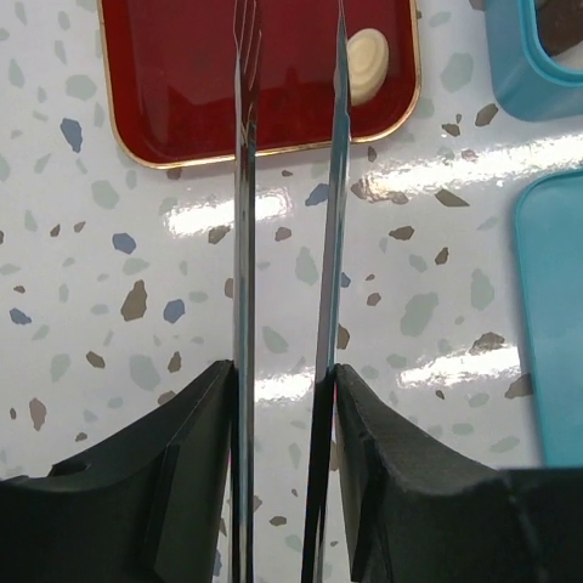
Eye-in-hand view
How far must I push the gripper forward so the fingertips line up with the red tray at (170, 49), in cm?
20.6
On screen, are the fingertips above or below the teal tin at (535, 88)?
below
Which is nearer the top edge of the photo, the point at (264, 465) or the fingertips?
the fingertips
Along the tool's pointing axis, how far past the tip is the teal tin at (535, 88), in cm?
12.7
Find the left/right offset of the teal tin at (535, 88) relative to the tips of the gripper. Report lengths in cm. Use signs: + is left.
-11.0
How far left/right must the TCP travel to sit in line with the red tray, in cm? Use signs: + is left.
7.0
